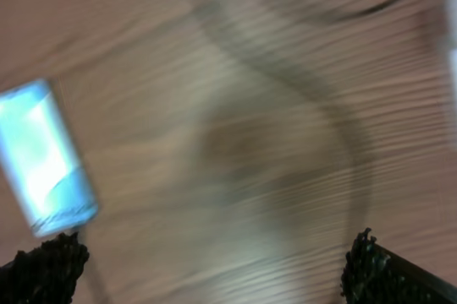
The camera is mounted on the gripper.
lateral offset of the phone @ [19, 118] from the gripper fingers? 21.5 cm left.
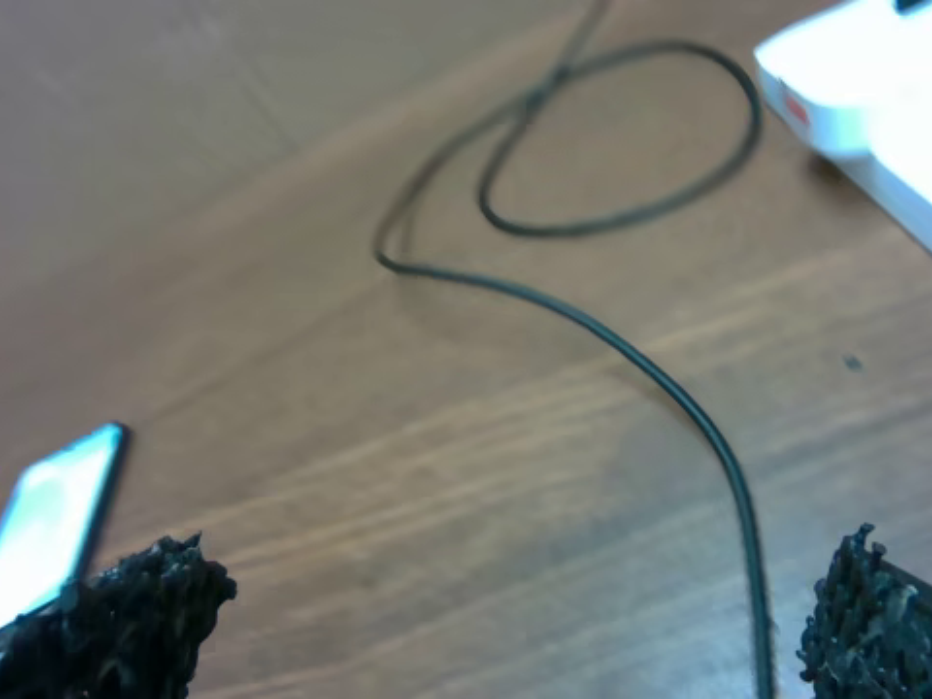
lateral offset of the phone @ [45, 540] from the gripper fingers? 25.0 cm left.
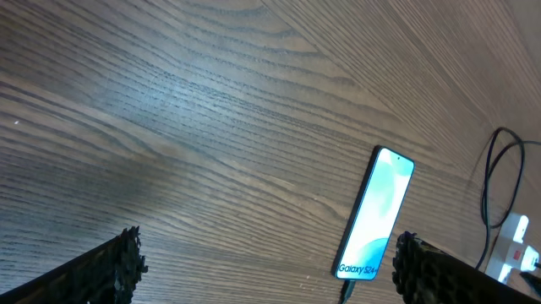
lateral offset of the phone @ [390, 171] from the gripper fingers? 13.7 cm right.
